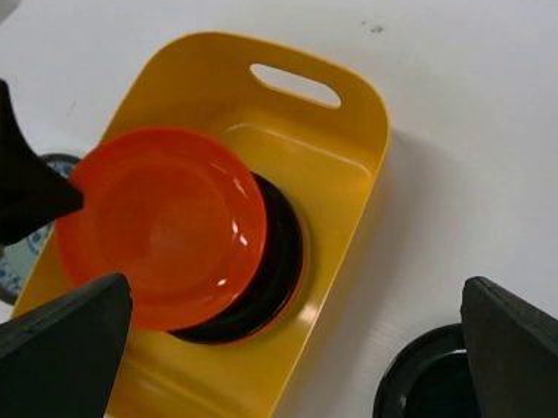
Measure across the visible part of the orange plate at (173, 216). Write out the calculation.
Physical size ≈ 14.4 cm
Edge pixels: (77, 165), (247, 283)
Size in the image = √((247 - 77)² + (283 - 165)²) = 207 px
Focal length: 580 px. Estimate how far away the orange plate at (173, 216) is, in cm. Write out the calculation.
Depth = focal length × physical size / size in the image = 580 × 14.4 / 207 = 40.3 cm
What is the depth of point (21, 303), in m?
0.416
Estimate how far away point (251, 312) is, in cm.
45.0
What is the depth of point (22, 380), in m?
0.096
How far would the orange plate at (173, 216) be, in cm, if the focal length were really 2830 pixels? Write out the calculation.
Depth = focal length × physical size / size in the image = 2830 × 14.4 / 207 = 196.9 cm
